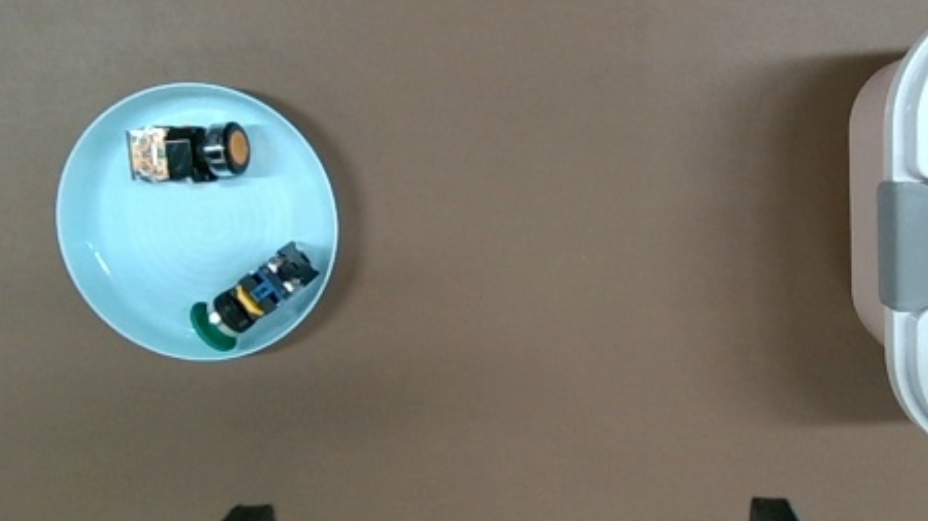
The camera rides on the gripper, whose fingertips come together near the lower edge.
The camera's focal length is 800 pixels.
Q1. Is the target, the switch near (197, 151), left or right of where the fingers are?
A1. left

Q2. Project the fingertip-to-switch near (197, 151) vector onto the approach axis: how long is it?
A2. 14 inches

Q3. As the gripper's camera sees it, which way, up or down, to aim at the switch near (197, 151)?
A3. up

